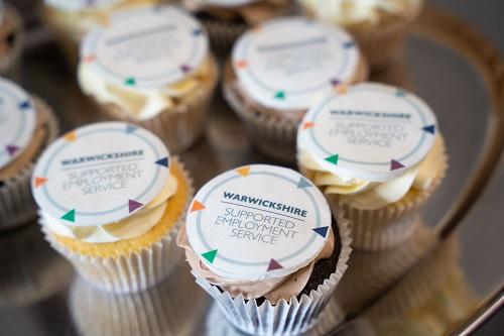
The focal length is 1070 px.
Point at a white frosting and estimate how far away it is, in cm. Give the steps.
Location: (118, 227)
Endpoints: (51, 231), (175, 192)
Span in the image = sqrt((175 - 51)^2 + (231 - 192)^2) = 130 px
True span ≈ 4.9 cm
Distance from the camera = focal length * true span / span in the image = 1070 * 4.9 / 130 = 40.3 cm
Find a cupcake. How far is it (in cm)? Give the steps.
Location: (113, 205)
Endpoints: (79, 128), (149, 286)
Span in the image = sqrt((149 - 79)^2 + (286 - 128)^2) = 173 px
True span ≈ 6.6 cm
Distance from the camera = focal length * true span / span in the image = 1070 * 6.6 / 173 = 40.8 cm
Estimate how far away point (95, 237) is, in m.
0.405
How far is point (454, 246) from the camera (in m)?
0.452
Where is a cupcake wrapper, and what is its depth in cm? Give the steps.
Location: (282, 309)
Endpoints: (232, 323), (345, 270)
Span in the image = sqrt((345 - 232)^2 + (323 - 270)^2) = 125 px
True span ≈ 4.6 cm
Distance from the camera = focal length * true span / span in the image = 1070 * 4.6 / 125 = 39.4 cm
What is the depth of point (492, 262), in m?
0.444
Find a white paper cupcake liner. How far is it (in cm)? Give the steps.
Location: (131, 263)
Endpoints: (81, 273), (175, 243)
Span in the image = sqrt((175 - 81)^2 + (273 - 243)^2) = 99 px
True span ≈ 3.9 cm
Distance from the camera = focal length * true span / span in the image = 1070 * 3.9 / 99 = 42.2 cm
